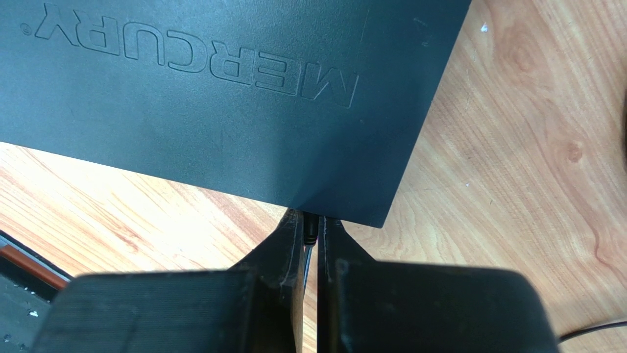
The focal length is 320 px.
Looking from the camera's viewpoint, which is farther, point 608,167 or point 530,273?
point 530,273

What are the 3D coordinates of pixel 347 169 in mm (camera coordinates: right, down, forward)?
(14, -2, 113)

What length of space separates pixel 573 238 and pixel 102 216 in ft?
0.780

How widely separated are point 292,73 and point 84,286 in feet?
0.268

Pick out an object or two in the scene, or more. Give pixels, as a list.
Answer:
- dark stub (306, 226)

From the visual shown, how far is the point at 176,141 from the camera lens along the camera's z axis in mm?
114

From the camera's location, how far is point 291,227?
11.1 cm

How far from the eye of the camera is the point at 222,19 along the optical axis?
0.309 feet

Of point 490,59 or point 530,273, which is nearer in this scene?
point 490,59

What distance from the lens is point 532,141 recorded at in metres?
0.125

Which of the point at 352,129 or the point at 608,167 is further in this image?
the point at 608,167

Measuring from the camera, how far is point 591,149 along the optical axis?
12.4 cm

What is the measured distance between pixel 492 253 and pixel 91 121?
183 mm

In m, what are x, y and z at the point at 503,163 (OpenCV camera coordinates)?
(0.081, -0.005, 0.131)

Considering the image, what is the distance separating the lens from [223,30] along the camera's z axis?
3.76 inches

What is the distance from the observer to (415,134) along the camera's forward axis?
0.104m

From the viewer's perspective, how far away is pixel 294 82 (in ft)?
0.330
